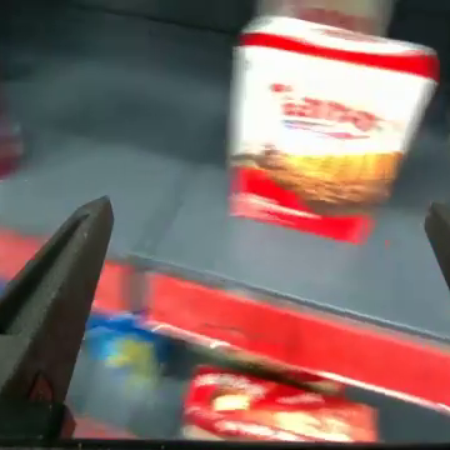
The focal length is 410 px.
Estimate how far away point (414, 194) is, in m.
0.354
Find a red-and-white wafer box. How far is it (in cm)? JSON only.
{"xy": [326, 119], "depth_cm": 24.7}
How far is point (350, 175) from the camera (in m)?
0.270
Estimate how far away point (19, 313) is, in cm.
8.0
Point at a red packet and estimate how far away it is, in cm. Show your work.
Pixel: (270, 406)
Opposite edges: (187, 398), (375, 426)
Size in the image = √((375 − 187)² + (426 − 398)²) = 190 px
Actual size ≈ 24.0 cm
Depth = focal length × actual size / size in the image = 410 × 24.0 / 190 = 51.8 cm
